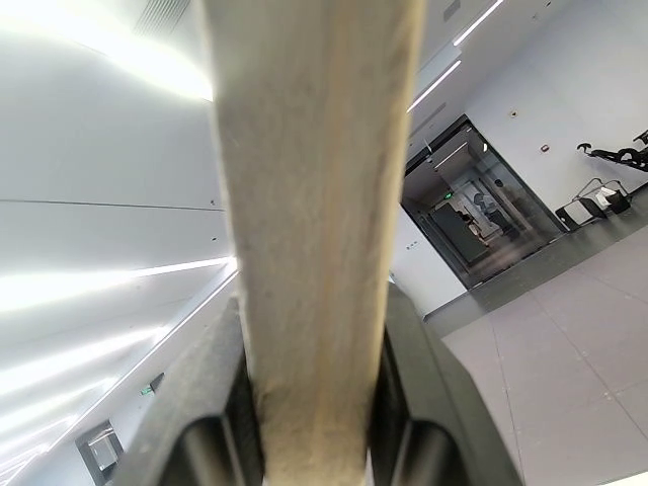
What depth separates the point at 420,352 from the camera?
0.203ft

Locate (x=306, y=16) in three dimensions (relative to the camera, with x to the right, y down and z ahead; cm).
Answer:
(-0.3, -3.9, 4.9)

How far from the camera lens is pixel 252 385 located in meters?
0.06

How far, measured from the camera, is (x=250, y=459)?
0.06m

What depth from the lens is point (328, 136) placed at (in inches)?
2.16

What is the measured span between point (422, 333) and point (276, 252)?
0.117 ft

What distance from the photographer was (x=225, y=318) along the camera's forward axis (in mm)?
70

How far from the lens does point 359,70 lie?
0.05 meters

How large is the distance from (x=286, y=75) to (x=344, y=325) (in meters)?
0.04

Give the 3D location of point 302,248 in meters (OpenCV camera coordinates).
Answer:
(-0.004, -0.002, 0.058)

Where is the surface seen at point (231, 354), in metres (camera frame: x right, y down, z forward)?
(-0.018, 0.019, 0.062)

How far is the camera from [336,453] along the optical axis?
67 millimetres

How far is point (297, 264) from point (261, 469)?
0.153ft

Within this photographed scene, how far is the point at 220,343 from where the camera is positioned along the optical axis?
64 millimetres

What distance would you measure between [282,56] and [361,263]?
3.8 centimetres

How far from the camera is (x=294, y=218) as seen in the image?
58 millimetres
